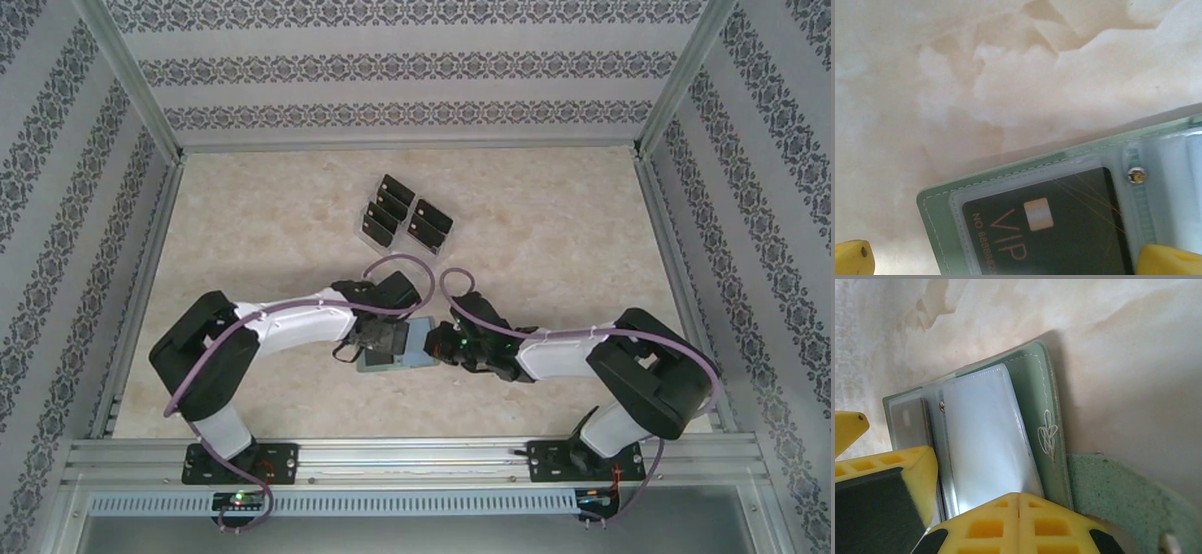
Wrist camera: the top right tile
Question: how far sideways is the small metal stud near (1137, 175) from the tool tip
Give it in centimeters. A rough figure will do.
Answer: right 5

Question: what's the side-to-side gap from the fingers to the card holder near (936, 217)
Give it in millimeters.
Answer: left 26

